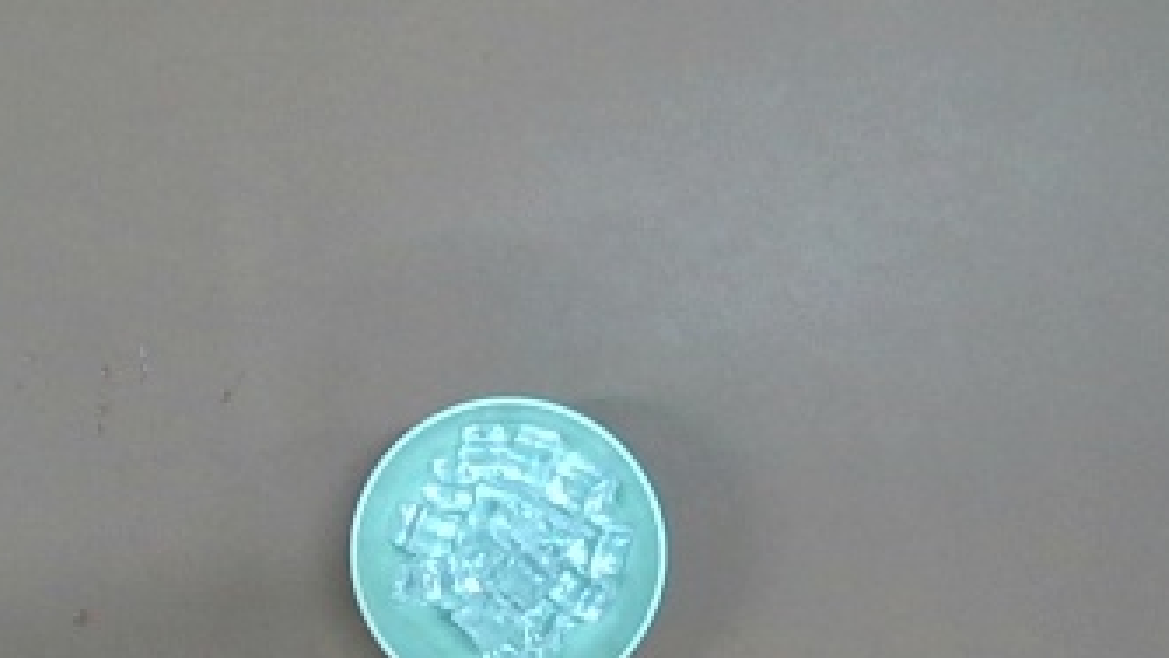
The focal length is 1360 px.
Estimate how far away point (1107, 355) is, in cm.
61.1
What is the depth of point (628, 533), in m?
0.589
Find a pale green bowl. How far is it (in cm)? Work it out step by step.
Position in the image: (421, 638)
Edges: (351, 553), (663, 553)
Size in pixels = 663 - 351 = 312 px
Physical size ≈ 13.4 cm
Distance from the camera = focal length · physical size / size in pixels = 1360 · 13.4 / 312 = 58.4 cm
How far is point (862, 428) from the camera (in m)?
0.616
